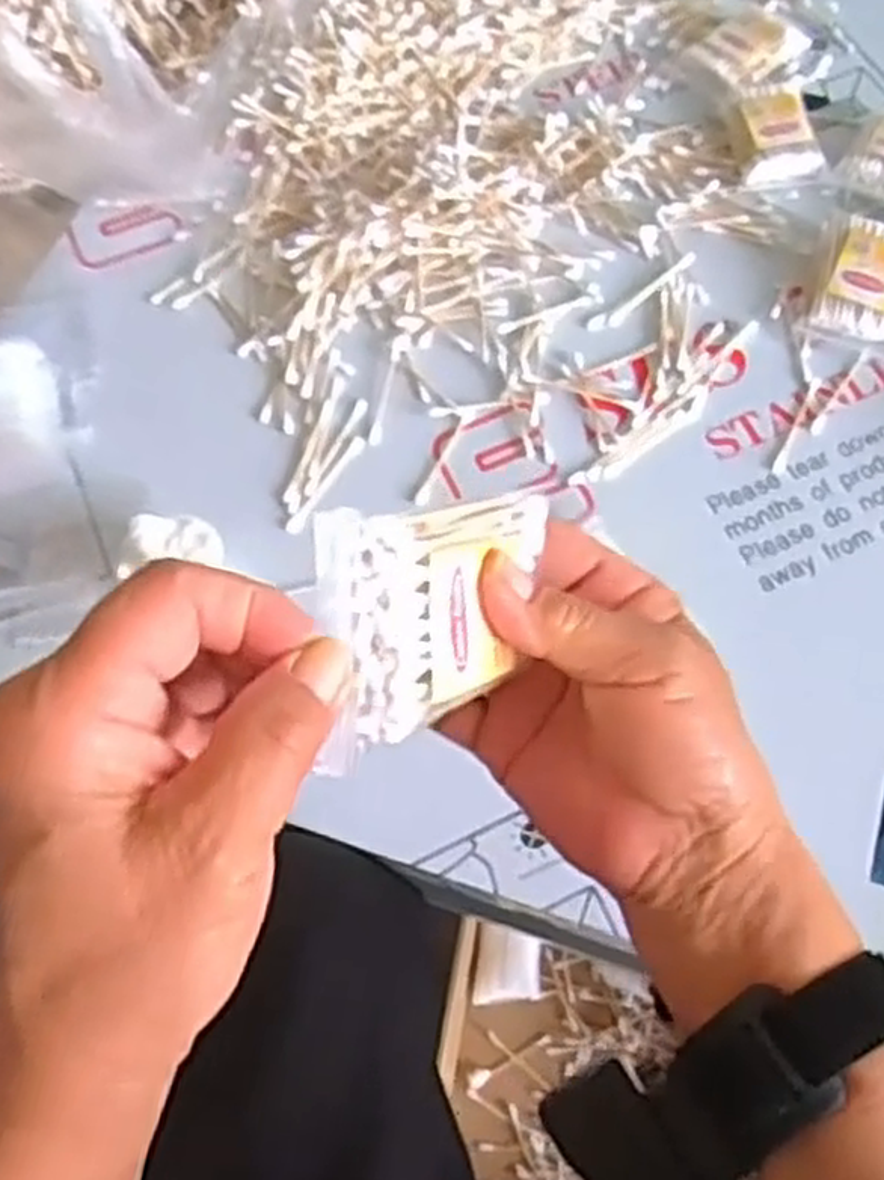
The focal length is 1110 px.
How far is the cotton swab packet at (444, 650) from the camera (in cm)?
29.4
